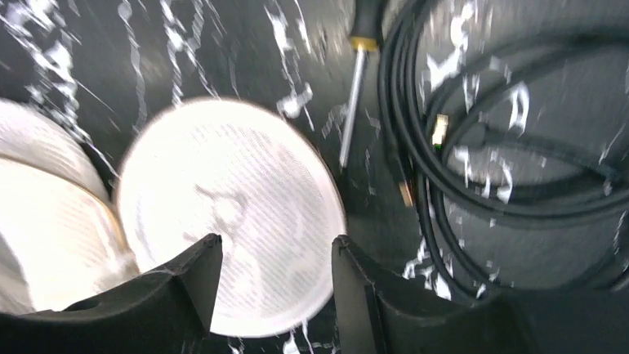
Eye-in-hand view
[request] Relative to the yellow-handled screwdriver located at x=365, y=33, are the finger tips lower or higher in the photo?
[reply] The finger tips are lower in the photo.
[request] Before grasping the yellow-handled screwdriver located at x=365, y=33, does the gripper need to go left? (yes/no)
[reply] No.
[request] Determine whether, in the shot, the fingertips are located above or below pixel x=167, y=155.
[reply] The fingertips appear below pixel x=167, y=155 in the shot.
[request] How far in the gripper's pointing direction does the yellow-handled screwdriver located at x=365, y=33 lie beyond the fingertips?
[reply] Something like 89 millimeters.
